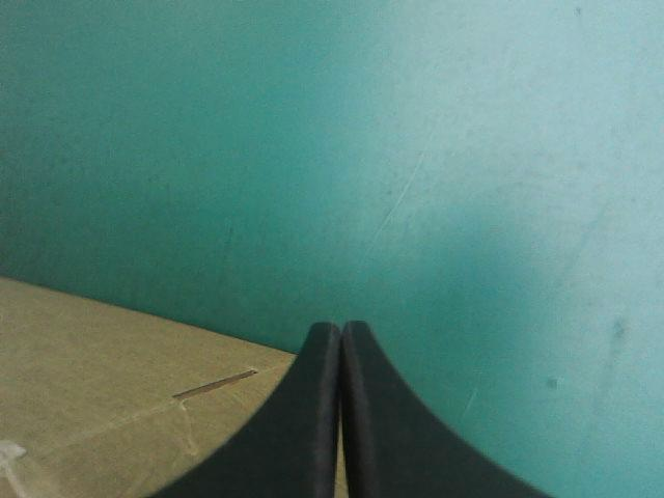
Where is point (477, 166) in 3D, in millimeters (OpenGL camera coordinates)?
(70, 28, -244)

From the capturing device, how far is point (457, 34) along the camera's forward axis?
244 millimetres

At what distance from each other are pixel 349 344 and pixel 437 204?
0.514ft

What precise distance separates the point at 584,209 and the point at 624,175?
0.071 feet

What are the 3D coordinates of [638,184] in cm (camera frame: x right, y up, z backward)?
(13.5, 1.8, -22.8)

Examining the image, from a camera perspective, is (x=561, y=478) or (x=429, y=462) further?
(x=561, y=478)

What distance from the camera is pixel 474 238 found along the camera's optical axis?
246 millimetres

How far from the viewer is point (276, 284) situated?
0.273 metres

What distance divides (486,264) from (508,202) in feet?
0.101

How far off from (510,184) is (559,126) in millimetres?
33

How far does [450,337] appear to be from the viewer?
0.250 metres

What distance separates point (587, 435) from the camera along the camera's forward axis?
0.235 metres

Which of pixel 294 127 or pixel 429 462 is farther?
pixel 294 127

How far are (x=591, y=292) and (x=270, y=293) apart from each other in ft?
0.511

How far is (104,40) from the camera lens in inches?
11.58

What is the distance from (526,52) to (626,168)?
0.068 m

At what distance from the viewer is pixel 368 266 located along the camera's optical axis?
0.260 metres

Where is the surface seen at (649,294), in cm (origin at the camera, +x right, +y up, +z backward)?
(14.0, -3.0, -22.7)

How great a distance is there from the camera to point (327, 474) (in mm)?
64

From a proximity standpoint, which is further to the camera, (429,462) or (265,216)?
(265,216)

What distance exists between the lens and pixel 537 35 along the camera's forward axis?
236mm
